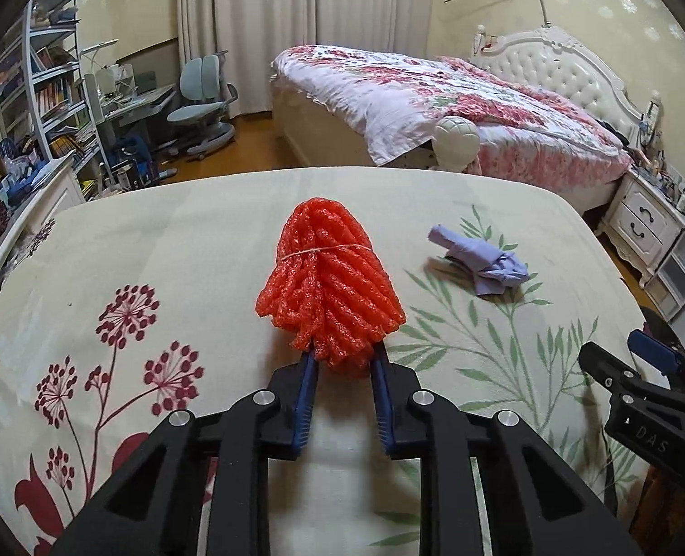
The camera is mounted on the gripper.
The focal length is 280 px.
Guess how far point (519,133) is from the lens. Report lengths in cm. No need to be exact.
54
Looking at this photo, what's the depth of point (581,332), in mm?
143
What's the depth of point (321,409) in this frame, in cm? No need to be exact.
12
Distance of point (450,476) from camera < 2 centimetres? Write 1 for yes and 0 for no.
0
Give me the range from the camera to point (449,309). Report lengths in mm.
158
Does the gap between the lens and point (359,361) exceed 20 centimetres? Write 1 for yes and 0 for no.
0
